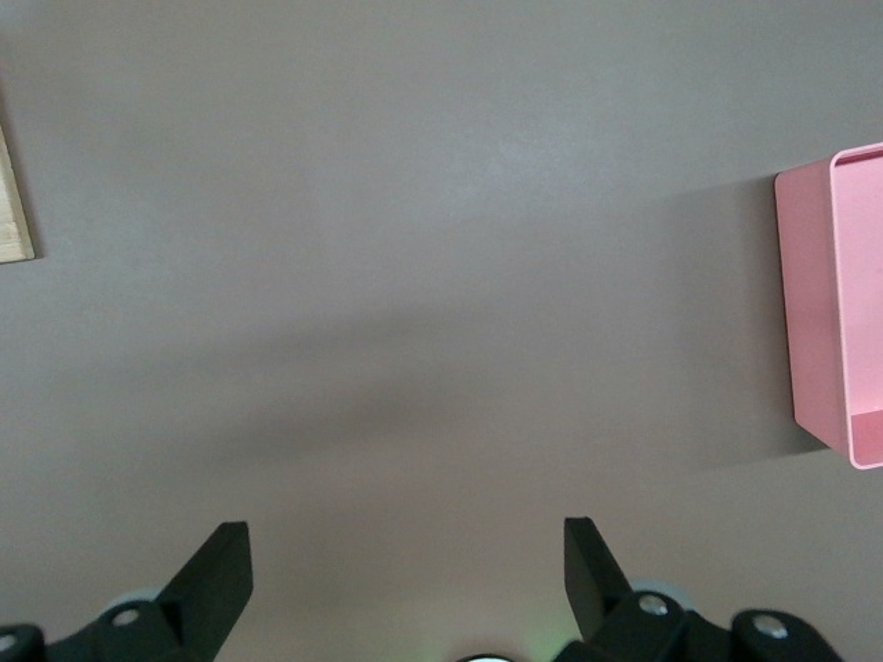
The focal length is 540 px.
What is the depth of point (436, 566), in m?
0.674
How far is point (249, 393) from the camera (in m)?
0.631
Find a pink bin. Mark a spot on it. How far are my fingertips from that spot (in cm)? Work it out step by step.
Where the fingertips would meet: pixel (409, 527), depth ≈ 16.4 cm
Pink bin: pixel (829, 200), depth ≈ 50.8 cm
Forward = object depth - fingertip depth = 50.8 - 16.4 = 34.4 cm
Right of the fingertips ≈ 38.1 cm
Down from the fingertips ≈ -18.7 cm
Total distance = √(forward² + right² + down²) = √(34.4² + 38.1² + (-18.7)²) = 54.6 cm
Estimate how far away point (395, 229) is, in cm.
59.7
